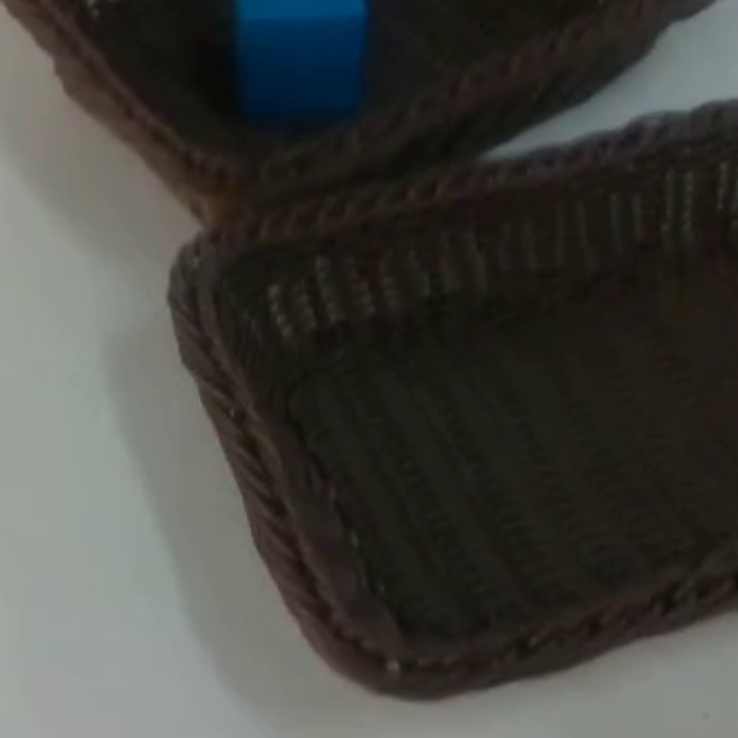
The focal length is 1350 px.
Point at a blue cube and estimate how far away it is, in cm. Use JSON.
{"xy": [300, 3], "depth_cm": 52.7}
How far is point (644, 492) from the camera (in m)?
0.481
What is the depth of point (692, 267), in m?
0.542
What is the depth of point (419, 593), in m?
0.451
